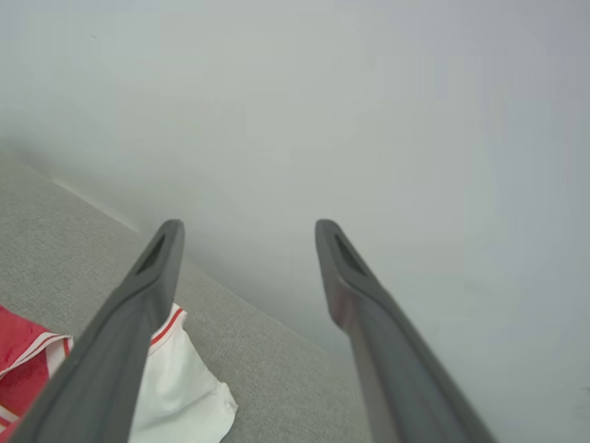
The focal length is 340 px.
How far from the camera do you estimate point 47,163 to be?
0.60 metres

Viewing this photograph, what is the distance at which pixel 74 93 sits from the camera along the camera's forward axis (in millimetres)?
496

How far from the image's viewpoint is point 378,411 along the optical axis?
0.07 metres

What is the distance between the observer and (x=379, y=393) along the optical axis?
0.221ft

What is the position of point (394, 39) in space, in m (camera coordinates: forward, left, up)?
(0.348, -0.101, 0.186)

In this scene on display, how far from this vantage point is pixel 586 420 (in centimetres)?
48.2

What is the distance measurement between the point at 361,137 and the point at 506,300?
26.7cm

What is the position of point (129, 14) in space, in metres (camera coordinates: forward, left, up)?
(0.411, 0.223, 0.283)

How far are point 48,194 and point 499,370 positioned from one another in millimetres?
640

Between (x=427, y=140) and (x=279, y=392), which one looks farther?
(x=427, y=140)

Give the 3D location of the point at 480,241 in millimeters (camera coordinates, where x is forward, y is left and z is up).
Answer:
(417, -213, -23)

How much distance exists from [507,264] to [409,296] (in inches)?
4.73

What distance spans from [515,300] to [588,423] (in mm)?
223

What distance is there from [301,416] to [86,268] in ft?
0.81

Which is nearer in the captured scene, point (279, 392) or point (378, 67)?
point (279, 392)

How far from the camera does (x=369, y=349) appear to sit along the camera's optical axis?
74mm

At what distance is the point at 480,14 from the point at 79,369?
1.321 feet

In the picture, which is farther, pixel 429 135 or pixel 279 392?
pixel 429 135

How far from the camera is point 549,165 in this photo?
1.186 ft

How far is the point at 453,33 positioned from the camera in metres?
0.33

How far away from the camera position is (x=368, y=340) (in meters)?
0.07
